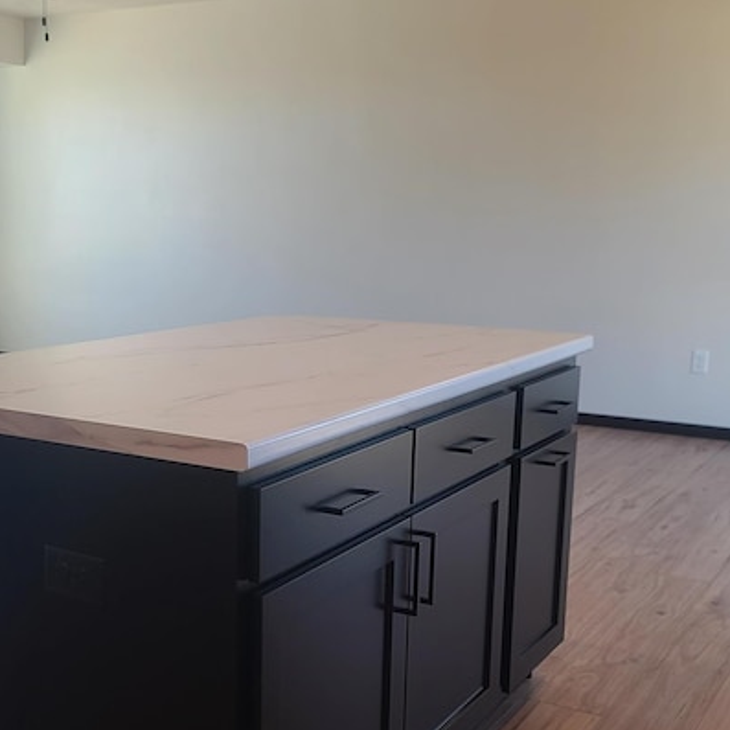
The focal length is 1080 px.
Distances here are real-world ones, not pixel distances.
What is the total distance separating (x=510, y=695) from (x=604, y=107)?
4012mm

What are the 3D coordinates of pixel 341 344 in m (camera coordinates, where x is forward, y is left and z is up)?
(2.39, 0.05, 0.04)

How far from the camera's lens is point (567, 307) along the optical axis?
6027mm

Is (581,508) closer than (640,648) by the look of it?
No

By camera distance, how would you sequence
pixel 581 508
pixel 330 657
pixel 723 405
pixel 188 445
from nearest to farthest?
pixel 188 445, pixel 330 657, pixel 581 508, pixel 723 405

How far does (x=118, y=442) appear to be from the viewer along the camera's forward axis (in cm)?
146

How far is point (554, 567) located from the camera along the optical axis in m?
2.68

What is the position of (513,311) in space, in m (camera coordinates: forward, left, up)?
(6.16, -0.83, 0.29)

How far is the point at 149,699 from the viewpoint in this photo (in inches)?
60.9

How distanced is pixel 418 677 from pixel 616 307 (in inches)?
165

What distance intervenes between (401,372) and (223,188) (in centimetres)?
522

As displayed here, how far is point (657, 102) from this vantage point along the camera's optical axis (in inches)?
224

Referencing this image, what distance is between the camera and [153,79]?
7.17m

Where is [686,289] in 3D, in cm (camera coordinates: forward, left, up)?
(574, -165, 38)

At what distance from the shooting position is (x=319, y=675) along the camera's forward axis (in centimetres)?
166

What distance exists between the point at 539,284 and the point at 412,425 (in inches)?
169

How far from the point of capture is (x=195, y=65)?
23.0ft

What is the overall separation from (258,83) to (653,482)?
354 cm

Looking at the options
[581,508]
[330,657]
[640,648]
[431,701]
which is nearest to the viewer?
[330,657]

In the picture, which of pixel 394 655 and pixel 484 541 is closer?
pixel 394 655

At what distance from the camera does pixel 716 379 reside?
573 cm

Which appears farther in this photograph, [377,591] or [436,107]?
[436,107]

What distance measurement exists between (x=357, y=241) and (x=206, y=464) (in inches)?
207
